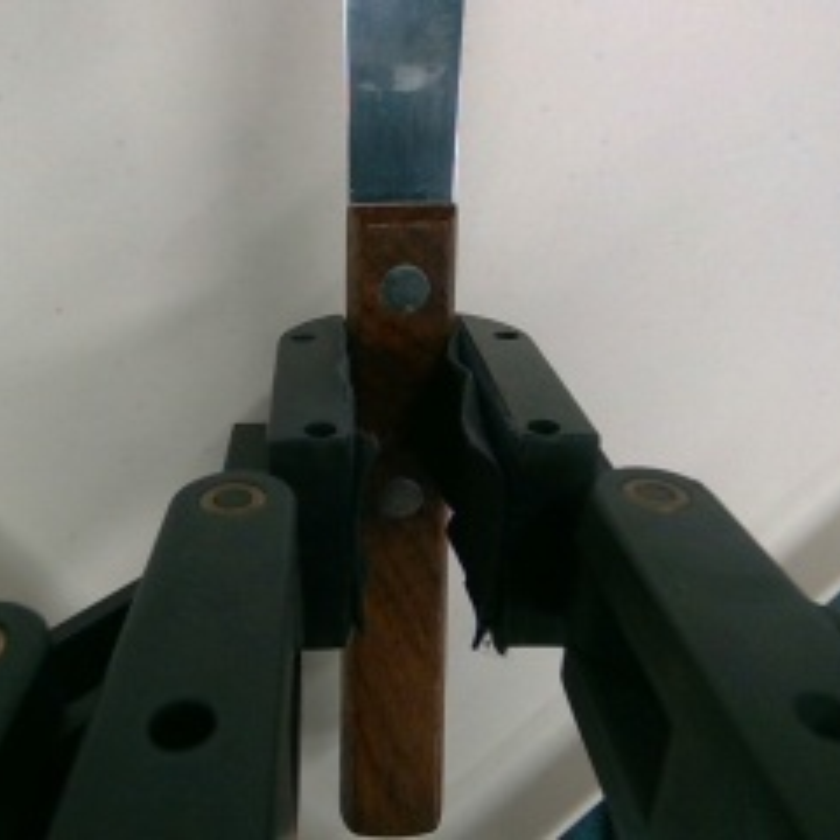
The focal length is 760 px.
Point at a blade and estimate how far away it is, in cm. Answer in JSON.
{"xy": [393, 85], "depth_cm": 8.5}
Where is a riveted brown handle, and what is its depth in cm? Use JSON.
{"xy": [400, 236], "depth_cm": 9.0}
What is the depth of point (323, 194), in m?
0.11
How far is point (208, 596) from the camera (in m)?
0.06
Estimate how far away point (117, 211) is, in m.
0.10
